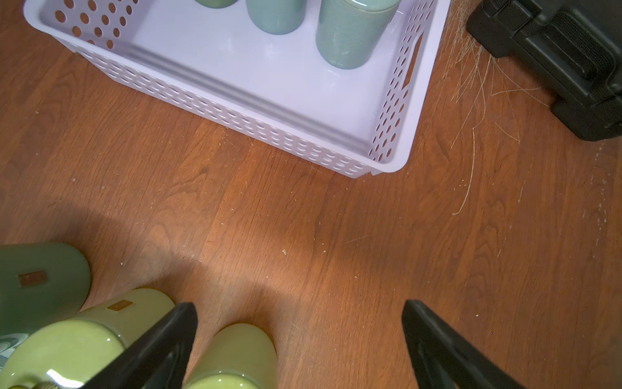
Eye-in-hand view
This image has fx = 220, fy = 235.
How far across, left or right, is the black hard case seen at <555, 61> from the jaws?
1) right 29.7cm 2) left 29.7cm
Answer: 1) right 29.7cm
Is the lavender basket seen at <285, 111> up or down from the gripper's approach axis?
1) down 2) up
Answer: 2) up
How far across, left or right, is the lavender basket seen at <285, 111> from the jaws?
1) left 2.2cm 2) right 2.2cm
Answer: 1) left 2.2cm
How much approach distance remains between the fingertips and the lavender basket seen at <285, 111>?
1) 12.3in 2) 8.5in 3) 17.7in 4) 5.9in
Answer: 2) 8.5in
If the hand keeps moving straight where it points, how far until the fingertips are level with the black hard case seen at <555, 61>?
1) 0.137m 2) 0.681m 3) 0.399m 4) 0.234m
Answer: 4) 0.234m
